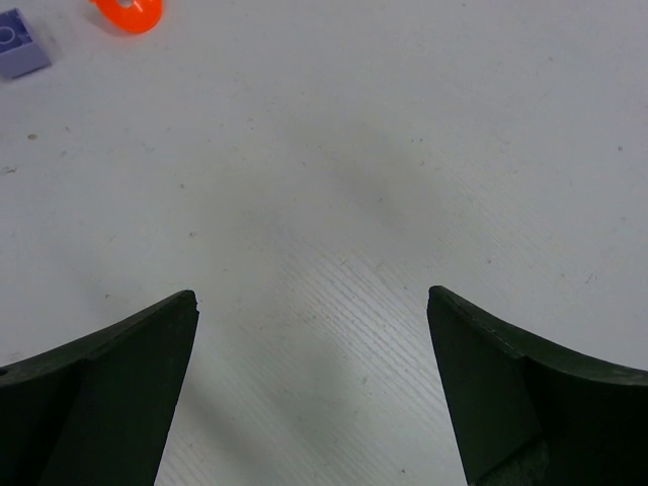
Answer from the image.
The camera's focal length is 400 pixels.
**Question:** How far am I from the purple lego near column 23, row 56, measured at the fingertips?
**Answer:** 27.1 centimeters in a straight line.

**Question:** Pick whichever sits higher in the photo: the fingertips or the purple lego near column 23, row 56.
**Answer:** In the photo, the purple lego near column 23, row 56 appears higher than the fingertips.

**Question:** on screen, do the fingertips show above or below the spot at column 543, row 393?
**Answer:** In the camera image, the fingertips are above the spot at column 543, row 393.

